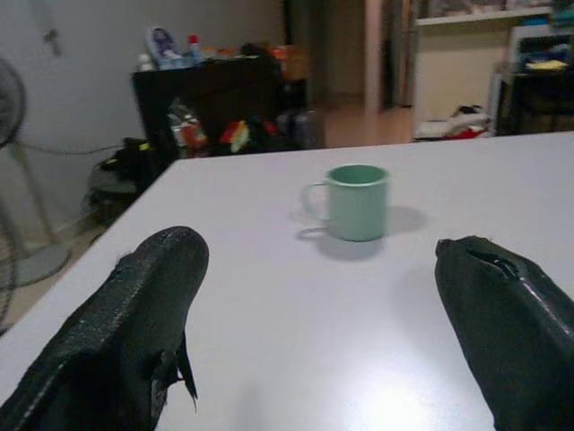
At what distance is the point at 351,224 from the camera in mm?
438

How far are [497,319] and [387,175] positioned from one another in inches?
15.35

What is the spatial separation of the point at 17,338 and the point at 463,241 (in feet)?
1.368

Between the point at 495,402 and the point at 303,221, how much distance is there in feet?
1.432

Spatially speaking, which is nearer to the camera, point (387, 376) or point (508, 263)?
point (508, 263)

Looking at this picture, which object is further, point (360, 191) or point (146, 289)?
point (360, 191)

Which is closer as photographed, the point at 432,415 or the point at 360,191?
the point at 432,415

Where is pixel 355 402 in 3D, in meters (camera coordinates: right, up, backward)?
(0.046, -0.131, -0.262)

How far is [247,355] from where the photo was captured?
307 mm

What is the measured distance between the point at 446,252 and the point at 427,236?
38.1 cm

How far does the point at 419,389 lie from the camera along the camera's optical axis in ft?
0.876

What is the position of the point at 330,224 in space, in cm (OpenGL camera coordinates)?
(5.1, -0.8, -46.9)

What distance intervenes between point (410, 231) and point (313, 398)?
26.4 centimetres

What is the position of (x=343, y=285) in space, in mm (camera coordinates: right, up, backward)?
(55, -70, -385)

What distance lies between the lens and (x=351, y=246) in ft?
1.465

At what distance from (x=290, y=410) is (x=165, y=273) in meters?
0.223

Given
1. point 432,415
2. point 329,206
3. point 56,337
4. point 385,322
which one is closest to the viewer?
point 56,337

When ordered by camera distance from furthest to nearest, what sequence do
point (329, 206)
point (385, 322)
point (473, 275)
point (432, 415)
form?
point (329, 206) > point (385, 322) > point (432, 415) > point (473, 275)

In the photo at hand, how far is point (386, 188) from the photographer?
0.429m

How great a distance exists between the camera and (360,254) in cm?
43.1

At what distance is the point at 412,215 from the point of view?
1.633 ft

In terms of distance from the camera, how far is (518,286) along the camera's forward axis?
70 mm

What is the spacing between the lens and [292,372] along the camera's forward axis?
0.950 feet
